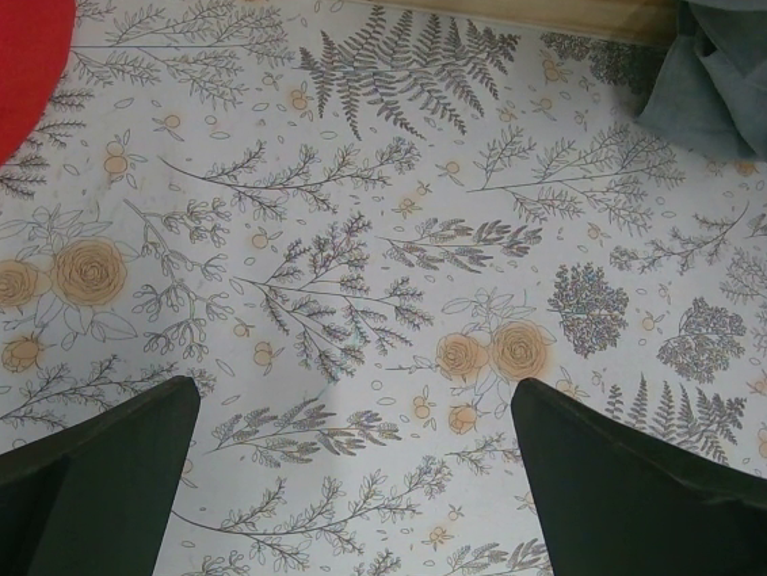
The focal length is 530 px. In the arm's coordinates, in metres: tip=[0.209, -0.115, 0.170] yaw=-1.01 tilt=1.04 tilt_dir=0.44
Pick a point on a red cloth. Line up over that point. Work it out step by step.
Red cloth: at (0, 44)
Spot straight below the gripper: (306, 397)
Error right in the image ≈ -0.167 m
Error up in the image ≈ 0.185 m
Image right, in the arm's axes = (cos(yaw), sin(yaw)) = (cos(-1.01), sin(-1.01)) = (0.532, -0.847)
Image up, in the arm's axes = (-sin(yaw), cos(yaw)) = (0.847, 0.532)
Move = error right * image right + error up * image up = -0.167 * (0.532, -0.847) + 0.185 * (0.847, 0.532) = (0.068, 0.240) m
New position = tip + move = (0.209, -0.115) + (0.068, 0.240) = (0.277, 0.125) m
Length of the move = sqrt(0.068^2 + 0.240^2) = 0.249 m
Already lined up (within 0.02 m)? 0.249 >= 0.02, so no
